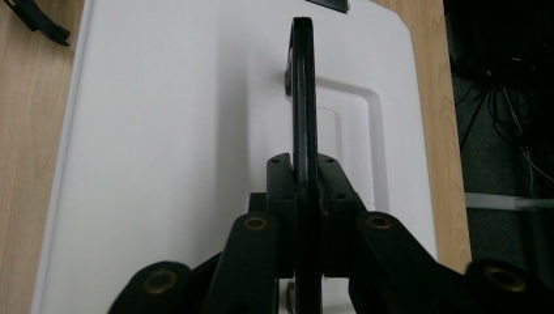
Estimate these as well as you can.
[request] How far does the camera sit from the point at (454, 164)?
A: 0.28 meters
B: 0.54 meters
C: 0.39 meters
D: 0.76 meters
[reply] C: 0.39 meters
[request] the point at (454, 217) or the point at (473, 136) nearer to camera
A: the point at (473, 136)
B: the point at (454, 217)
[reply] B: the point at (454, 217)
[request] What's the range from the camera to the point at (485, 113)?
A: 0.84 meters
B: 0.30 meters
C: 0.50 meters
D: 1.40 meters
[reply] D: 1.40 meters
[request] I'm trying to tell which is farther from the camera, the point at (524, 97) or the point at (485, 233).
A: the point at (485, 233)
B: the point at (524, 97)
[reply] B: the point at (524, 97)
[request] Say how far the point at (454, 217) is from the point at (524, 97).
A: 2.60 meters
B: 1.64 meters
C: 1.04 meters
[reply] B: 1.64 meters
[request] Roughly how far is the point at (485, 113) from the point at (485, 233) in the actual scene?
A: 1.13 meters
B: 0.59 meters
[reply] B: 0.59 meters
[request] What's the 3D distance the point at (328, 224) to the point at (473, 136)?
A: 0.51 meters
B: 1.58 meters
C: 0.90 meters
[reply] B: 1.58 meters
[request] please estimate depth for the point at (328, 224)
A: 0.08 meters
B: 0.17 meters
C: 0.11 meters
[reply] A: 0.08 meters
